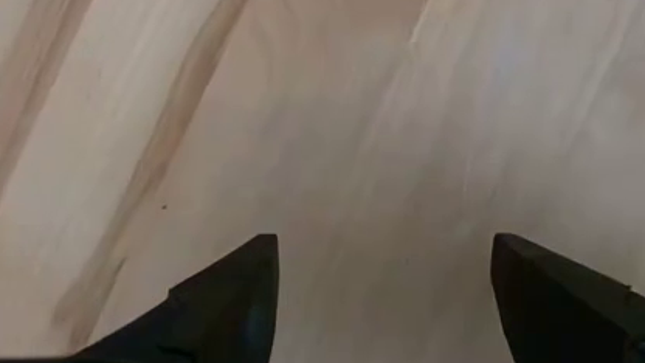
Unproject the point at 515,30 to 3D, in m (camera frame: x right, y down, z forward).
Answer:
(0.047, -0.037, 0.121)

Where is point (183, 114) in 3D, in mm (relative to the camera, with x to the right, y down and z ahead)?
(-39, -19, 140)

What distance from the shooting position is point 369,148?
0.419ft

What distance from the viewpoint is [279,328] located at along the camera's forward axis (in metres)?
0.130

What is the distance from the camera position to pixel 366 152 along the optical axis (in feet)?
0.419

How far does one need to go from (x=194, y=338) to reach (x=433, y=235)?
0.074 metres

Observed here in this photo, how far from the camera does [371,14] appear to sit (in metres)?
0.130

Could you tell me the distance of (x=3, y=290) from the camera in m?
0.150

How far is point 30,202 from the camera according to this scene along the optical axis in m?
0.150

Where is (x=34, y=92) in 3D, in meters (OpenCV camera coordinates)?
(-0.088, -0.027, 0.152)

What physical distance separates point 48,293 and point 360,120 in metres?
0.103

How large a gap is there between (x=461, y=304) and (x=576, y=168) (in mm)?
42

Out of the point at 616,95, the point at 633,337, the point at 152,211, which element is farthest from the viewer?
the point at 152,211

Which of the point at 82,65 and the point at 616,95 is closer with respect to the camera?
the point at 616,95

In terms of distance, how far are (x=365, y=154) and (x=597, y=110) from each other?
0.183 ft

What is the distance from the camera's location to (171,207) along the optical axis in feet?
0.457

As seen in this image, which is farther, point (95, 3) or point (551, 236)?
point (95, 3)

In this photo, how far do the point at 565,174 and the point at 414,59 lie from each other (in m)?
0.046

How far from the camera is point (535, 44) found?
0.120 metres

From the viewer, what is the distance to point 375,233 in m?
0.126

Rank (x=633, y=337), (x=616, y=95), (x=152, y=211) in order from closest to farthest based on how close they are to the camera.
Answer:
(x=633, y=337)
(x=616, y=95)
(x=152, y=211)

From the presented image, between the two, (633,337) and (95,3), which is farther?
(95,3)

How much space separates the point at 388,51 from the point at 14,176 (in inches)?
4.61
